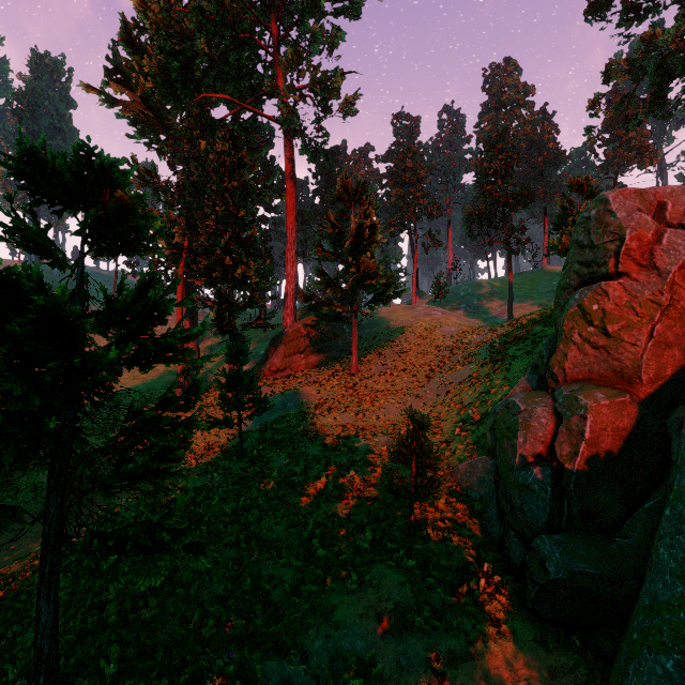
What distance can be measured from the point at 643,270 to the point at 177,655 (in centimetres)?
1527

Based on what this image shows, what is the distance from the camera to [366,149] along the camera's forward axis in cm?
7281

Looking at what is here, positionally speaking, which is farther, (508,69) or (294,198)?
(508,69)

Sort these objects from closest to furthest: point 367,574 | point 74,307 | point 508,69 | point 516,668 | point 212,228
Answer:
point 74,307, point 516,668, point 367,574, point 212,228, point 508,69

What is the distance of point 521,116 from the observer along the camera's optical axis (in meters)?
62.4

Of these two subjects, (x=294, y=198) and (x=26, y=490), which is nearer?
(x=26, y=490)

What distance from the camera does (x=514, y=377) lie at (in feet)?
50.7

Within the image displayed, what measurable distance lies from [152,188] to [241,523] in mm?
49784

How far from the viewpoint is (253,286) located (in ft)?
105

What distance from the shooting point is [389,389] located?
83.6ft

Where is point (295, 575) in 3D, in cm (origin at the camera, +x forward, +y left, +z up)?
(912, 124, -620)

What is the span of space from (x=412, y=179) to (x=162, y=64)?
33698 millimetres

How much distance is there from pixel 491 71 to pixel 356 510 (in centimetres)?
8383

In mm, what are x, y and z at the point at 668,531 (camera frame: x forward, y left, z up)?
(5934, -5646, -3273)

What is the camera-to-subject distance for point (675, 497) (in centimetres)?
612

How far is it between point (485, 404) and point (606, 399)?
7.66m

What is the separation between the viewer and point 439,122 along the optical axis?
7938 centimetres

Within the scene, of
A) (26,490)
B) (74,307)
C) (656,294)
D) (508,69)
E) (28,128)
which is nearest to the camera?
(74,307)

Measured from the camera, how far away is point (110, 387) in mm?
6207

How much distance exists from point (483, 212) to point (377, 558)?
41.0 m

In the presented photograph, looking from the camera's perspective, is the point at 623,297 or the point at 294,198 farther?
the point at 294,198

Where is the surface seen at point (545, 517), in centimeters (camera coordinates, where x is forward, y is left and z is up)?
(867, -514, -443)

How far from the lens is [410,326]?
3816cm
